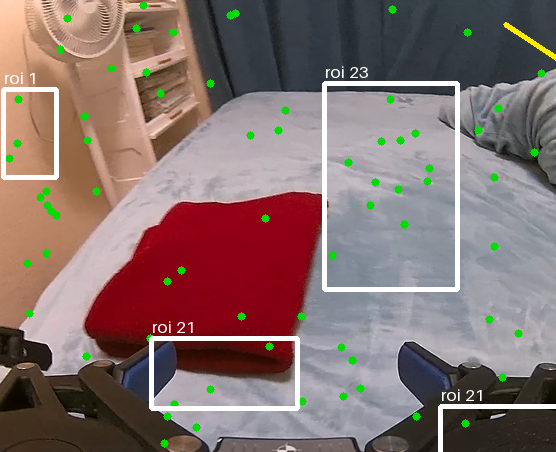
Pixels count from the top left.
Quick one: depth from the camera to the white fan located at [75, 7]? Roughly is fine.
0.68 meters from the camera.

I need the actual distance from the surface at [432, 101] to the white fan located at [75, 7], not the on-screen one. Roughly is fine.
Roughly 1.24 meters.

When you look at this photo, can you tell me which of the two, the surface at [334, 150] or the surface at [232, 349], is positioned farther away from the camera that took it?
the surface at [334, 150]

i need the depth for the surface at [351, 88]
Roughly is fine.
Maybe 1.42 meters.

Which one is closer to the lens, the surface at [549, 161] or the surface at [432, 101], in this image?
the surface at [549, 161]

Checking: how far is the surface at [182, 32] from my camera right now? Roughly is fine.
I'd estimate 1.37 meters.

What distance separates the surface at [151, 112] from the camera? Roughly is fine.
Depth: 1.22 meters.

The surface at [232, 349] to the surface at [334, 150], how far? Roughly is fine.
approx 0.65 meters

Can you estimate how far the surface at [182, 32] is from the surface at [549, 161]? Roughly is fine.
Approximately 1.47 meters.

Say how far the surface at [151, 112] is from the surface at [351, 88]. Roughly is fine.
Estimated: 0.83 meters.

